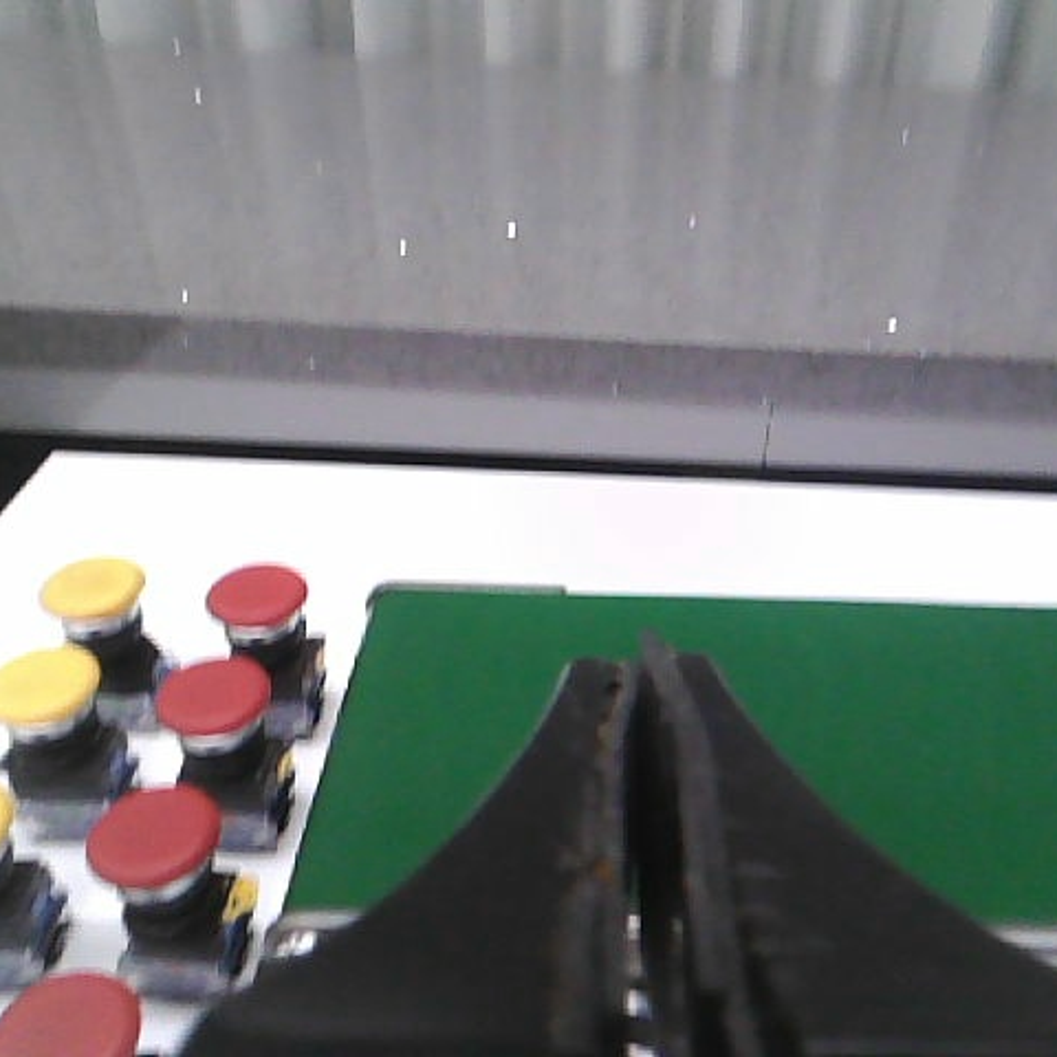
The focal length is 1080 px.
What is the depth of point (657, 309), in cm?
61.3
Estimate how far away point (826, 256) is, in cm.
64.0
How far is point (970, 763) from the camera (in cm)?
37.3
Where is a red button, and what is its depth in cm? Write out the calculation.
Pixel: (73, 1014)
Edge pixels: (3, 1015), (139, 1015)
Size in the image = 139 − 3 = 136 px
Actual size ≈ 3.5 cm
Depth = focal length × actual size ÷ size in the image = 1080 × 3.5 ÷ 136 = 27.8 cm
